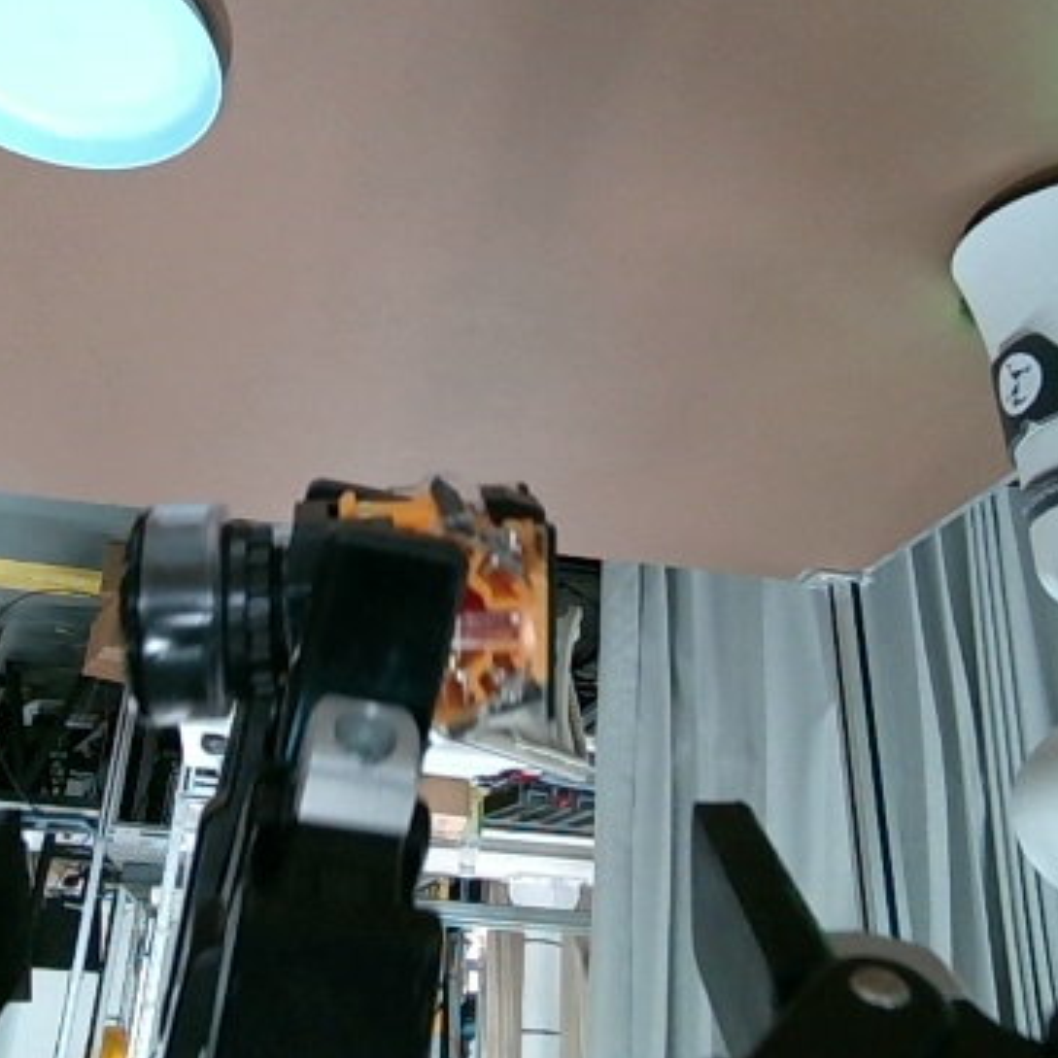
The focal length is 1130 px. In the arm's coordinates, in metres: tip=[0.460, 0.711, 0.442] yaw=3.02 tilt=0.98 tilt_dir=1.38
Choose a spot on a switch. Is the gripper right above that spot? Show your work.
Switch: pixel (496, 613)
Going straight down, the gripper lands: above the picture
Offset right in the picture ≈ 0.023 m
Offset up in the picture ≈ -0.169 m
Picture right, in the arm's axes = (cos(yaw), sin(yaw)) = (cos(3.02), sin(3.02)) = (-0.993, 0.121)
Picture up, in the arm's axes = (-sin(yaw), cos(yaw)) = (-0.121, -0.993)
Move = offset right * picture right + offset up * picture up = 0.023 * (-0.993, 0.121) + (-0.169) * (-0.121, -0.993) = (-0.002, 0.171) m
Target = tip + move = (0.460, 0.711) + (-0.002, 0.171) = (0.458, 0.882) m
Distance to move = sqrt((-0.002)^2 + 0.171^2) = 0.171 m
Lined up (within 0.02 m)? 0.171 >= 0.02, so no
